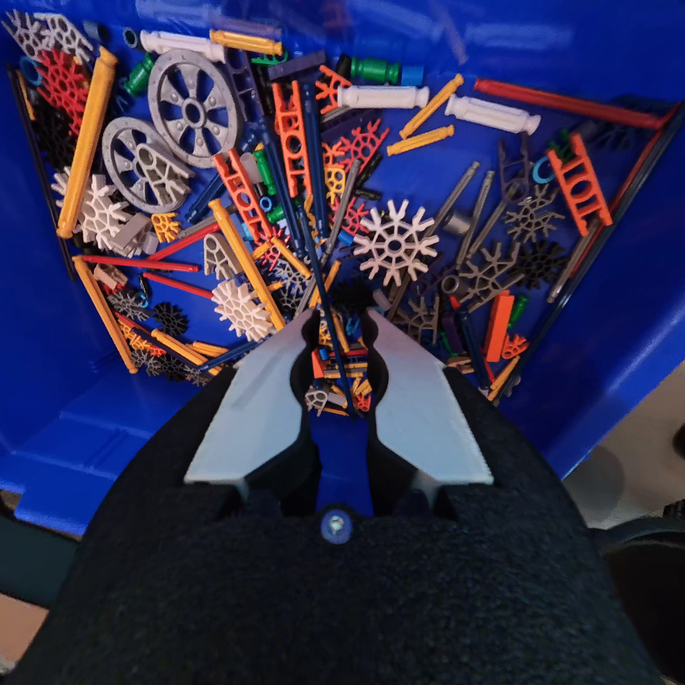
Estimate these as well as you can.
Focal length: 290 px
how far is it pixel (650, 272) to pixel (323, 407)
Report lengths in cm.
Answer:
17.2
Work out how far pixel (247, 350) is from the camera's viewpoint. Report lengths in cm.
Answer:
18.2
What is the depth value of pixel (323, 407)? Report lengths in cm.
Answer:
20.1
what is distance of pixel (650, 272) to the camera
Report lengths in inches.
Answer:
4.0
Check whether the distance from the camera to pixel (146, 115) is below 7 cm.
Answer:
no
